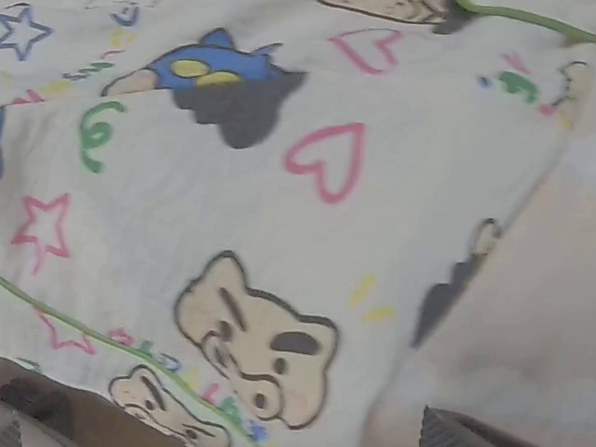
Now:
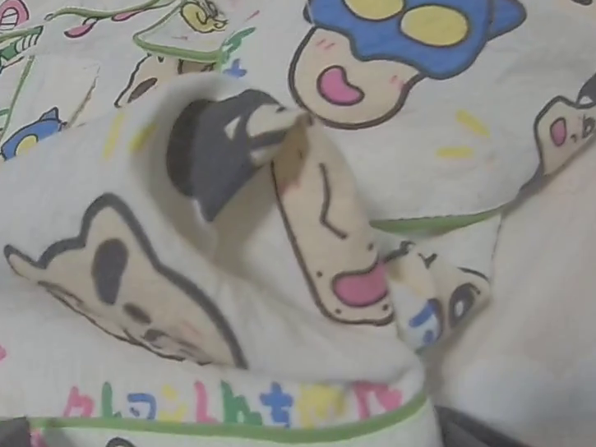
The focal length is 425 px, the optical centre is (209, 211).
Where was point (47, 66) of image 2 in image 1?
out of view
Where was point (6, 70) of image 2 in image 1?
out of view
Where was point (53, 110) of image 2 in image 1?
out of view
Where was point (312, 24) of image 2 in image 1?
out of view
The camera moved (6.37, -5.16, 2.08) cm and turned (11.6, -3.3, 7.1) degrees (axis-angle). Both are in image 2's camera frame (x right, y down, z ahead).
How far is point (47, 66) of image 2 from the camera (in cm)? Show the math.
Same point in image 1: out of view, so can't triangulate
Estimated depth ≈ 18.5 cm
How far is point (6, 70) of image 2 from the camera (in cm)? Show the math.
Same point in image 1: out of view, so can't triangulate
Estimated depth ≈ 19.3 cm
